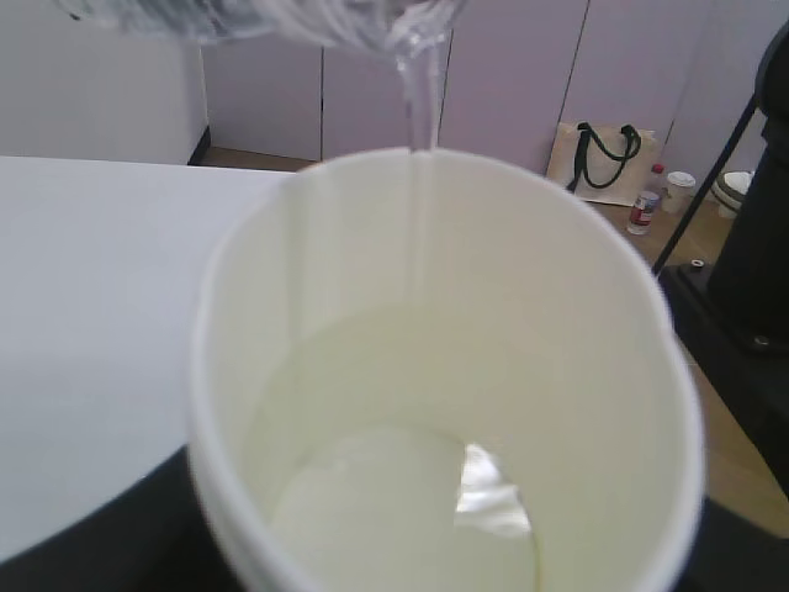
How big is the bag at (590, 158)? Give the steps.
True size ~ 36.8 cm
Edges: (552, 149), (648, 172)
Size in pixels = sqrt((648 - 552)**2 + (172 - 149)**2) = 99 px
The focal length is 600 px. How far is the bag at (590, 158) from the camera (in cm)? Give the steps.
Depth = focal length * true size / size in pixels = 600 * 36.8 / 99 = 223.0 cm
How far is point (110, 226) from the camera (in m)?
0.40
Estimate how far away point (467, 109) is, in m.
2.04
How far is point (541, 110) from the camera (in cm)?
206.4
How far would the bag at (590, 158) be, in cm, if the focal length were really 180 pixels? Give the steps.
Depth = focal length * true size / size in pixels = 180 * 36.8 / 99 = 66.9 cm
